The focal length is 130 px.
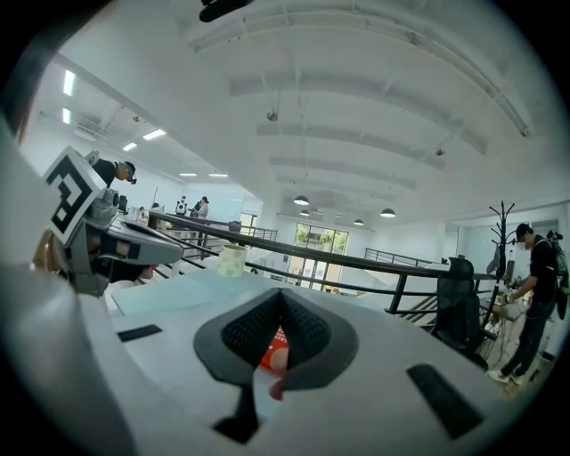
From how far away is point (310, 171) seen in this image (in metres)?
4.657

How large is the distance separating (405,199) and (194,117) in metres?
6.672

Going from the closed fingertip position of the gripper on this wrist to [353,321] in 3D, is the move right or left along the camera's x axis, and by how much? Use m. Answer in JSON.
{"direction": "right", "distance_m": 0.340}

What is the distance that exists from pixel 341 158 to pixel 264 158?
257.6 centimetres

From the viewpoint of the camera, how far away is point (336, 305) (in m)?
0.677

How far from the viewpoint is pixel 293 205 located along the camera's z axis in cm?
686.3

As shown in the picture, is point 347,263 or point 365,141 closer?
point 347,263

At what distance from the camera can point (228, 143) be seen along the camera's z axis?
8.626 feet

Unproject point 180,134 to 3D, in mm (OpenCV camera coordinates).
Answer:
(-1557, -1357, 1510)

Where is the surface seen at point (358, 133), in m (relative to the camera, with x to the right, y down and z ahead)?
(1.839, -2.216, 2.636)

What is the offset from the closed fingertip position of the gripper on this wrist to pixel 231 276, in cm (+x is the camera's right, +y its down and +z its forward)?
(-32.3, 28.2, 68.5)

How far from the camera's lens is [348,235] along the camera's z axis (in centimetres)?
629.6

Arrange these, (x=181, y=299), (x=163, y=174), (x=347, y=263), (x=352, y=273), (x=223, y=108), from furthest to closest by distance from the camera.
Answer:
(x=352, y=273), (x=163, y=174), (x=223, y=108), (x=347, y=263), (x=181, y=299)

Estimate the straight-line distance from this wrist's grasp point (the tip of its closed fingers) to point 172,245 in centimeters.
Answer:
14.2

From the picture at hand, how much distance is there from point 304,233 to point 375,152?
15.219 ft

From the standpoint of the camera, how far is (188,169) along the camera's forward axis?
16.851 feet

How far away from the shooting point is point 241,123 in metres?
2.722

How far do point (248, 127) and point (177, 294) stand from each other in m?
3.843

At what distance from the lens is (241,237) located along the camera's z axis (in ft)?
3.587

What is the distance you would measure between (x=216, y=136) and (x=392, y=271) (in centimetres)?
333.9

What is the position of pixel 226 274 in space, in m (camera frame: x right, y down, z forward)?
(-0.357, 0.322, 0.785)

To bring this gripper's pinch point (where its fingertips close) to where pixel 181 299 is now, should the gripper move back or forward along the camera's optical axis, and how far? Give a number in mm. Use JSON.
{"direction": "forward", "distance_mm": 319}

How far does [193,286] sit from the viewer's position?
55.7cm

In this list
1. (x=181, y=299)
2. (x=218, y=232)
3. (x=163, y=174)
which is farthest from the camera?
(x=163, y=174)

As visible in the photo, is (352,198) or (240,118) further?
(352,198)

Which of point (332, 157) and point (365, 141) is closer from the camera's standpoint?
point (365, 141)

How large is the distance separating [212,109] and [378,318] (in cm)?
342.0
